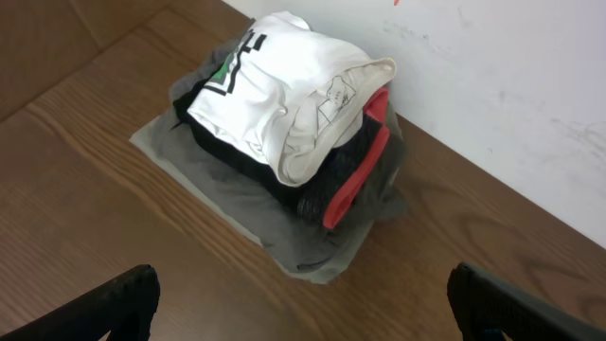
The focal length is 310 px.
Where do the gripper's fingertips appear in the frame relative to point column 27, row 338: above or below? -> above
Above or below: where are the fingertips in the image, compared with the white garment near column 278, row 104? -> below
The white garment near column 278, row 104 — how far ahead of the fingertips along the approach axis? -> 0.283 meters
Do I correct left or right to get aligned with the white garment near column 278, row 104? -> left
